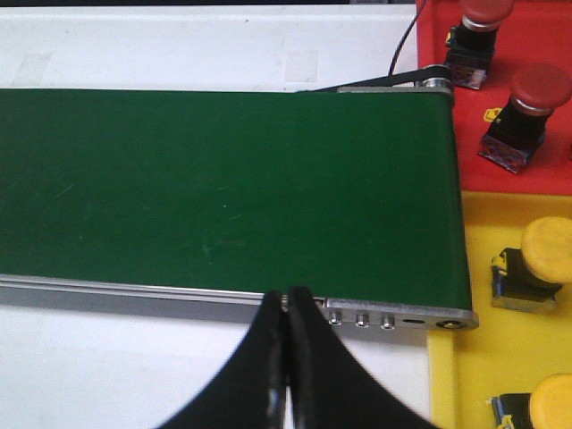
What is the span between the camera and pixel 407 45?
1.365ft

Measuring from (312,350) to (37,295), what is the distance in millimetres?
314

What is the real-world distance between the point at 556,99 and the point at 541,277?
0.393 feet

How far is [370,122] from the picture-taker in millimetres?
295

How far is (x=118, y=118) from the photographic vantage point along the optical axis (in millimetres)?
319

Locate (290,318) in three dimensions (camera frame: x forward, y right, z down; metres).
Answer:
(0.096, 0.002, 0.025)

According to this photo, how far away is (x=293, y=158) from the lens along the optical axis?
0.943 feet

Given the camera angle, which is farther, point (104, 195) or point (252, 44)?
point (252, 44)

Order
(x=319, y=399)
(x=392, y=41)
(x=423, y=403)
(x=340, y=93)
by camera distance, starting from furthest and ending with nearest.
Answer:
1. (x=392, y=41)
2. (x=340, y=93)
3. (x=423, y=403)
4. (x=319, y=399)

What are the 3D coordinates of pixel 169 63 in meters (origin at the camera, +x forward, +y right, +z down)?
(0.445, -0.114, -0.142)

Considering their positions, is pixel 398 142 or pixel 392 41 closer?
pixel 398 142

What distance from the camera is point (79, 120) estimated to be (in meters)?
0.322

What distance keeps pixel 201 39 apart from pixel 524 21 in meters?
0.315

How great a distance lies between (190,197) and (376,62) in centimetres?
23.9

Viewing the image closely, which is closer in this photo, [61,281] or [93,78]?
[61,281]

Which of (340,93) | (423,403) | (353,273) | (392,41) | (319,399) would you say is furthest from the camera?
(392,41)

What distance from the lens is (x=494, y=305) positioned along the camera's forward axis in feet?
0.962

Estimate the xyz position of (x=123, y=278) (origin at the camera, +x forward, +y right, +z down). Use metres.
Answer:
(0.259, -0.093, 0.043)

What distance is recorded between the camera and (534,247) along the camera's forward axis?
0.235m

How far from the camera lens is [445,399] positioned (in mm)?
248

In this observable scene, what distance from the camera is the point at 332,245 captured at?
0.839 ft

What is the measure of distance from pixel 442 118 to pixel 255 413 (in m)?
0.267

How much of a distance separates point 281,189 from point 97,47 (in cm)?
31.2
